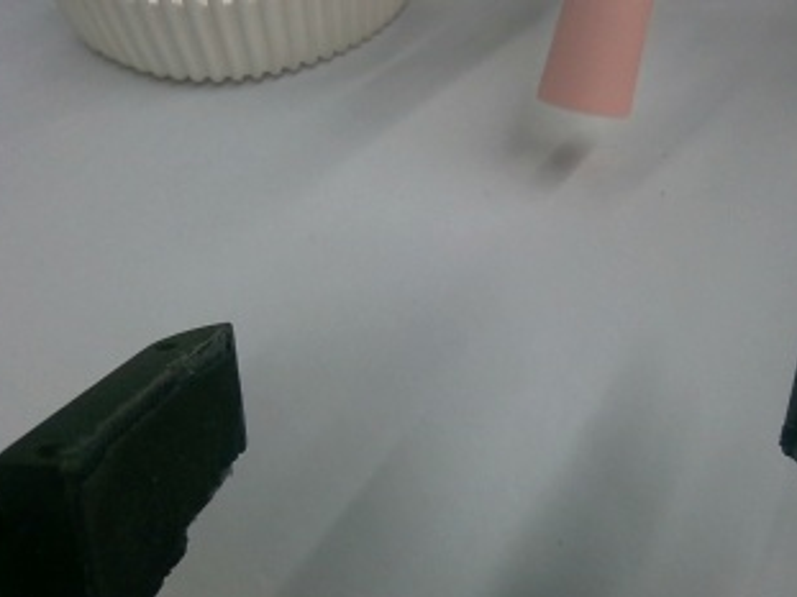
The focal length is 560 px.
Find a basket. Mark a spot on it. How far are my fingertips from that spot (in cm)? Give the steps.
Where the fingertips would meet: pixel (511, 344), depth ≈ 11.4 cm
Basket: pixel (234, 32), depth ≈ 19.3 cm
Ahead = object depth - fingertip depth = 19.3 - 11.4 = 7.9 cm
Right of the fingertips ≈ -9.0 cm
Down from the fingertips ≈ -10.4 cm
Total distance = sqrt(ahead^2 + right^2 + down^2) = sqrt(7.9^2 + (-9.0)^2 + (-10.4)^2) = 15.9 cm
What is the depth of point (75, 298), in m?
0.153
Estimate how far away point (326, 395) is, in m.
0.142
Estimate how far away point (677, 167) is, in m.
0.209
